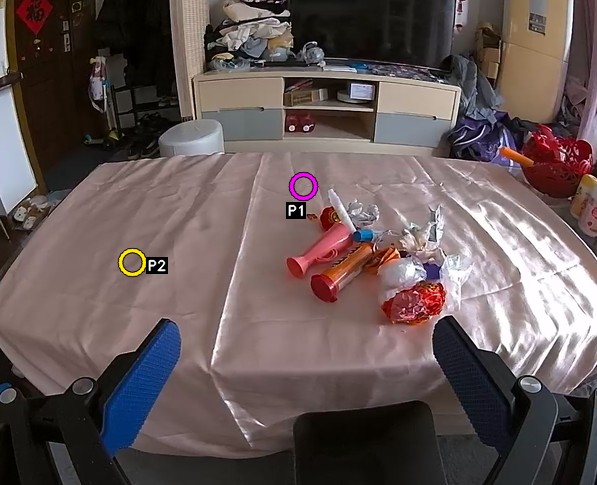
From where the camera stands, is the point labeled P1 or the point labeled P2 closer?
The point labeled P2.
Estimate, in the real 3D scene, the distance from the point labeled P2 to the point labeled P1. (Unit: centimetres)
31.9 cm.
